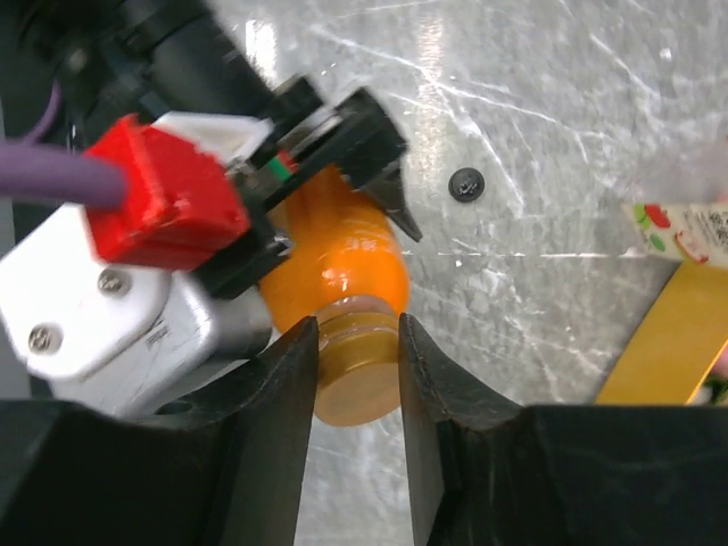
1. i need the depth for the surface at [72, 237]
Seen from the camera, the surface at [72, 237] lies at a depth of 8.6 cm.
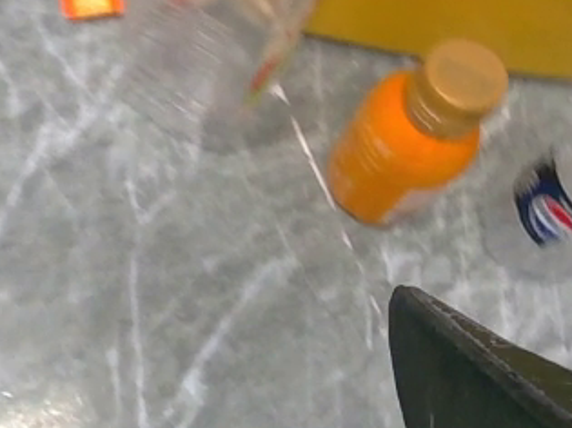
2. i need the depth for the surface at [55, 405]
Seen from the camera, the surface at [55, 405] lies at a depth of 34.7 cm.
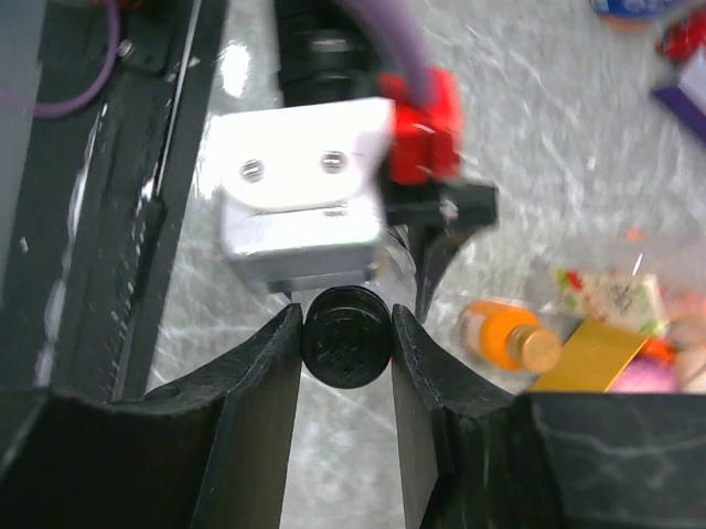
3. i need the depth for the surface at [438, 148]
Seen from the camera, the surface at [438, 148] lies at a depth of 9.3 cm.
